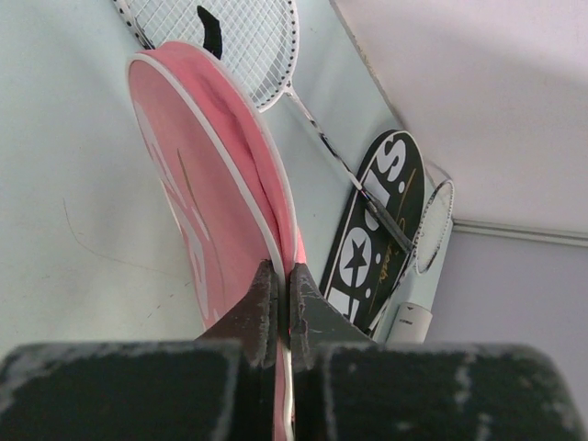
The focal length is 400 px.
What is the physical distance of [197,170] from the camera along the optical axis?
0.508 feet

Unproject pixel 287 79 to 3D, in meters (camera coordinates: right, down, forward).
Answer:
(-0.008, -0.159, 0.446)

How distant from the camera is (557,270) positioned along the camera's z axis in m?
0.930

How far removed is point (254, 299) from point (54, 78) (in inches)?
10.39

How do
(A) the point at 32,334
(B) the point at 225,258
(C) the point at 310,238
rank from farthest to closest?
(C) the point at 310,238, (A) the point at 32,334, (B) the point at 225,258

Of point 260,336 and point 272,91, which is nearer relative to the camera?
point 260,336

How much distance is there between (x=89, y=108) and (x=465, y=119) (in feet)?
1.961

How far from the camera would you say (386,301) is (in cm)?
71.8

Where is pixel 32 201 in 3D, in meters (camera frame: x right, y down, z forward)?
(-0.182, -0.013, 0.273)

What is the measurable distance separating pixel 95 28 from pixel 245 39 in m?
0.157

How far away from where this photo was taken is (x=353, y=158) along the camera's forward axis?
60.2cm

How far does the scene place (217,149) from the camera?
0.134 metres

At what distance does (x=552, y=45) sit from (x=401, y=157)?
26.6 cm

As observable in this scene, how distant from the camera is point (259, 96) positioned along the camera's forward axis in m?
0.428

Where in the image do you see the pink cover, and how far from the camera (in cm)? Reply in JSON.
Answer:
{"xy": [205, 184], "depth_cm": 15.4}

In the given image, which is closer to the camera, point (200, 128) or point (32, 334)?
point (200, 128)

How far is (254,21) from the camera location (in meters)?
0.413

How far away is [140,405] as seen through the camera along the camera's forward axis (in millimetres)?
31
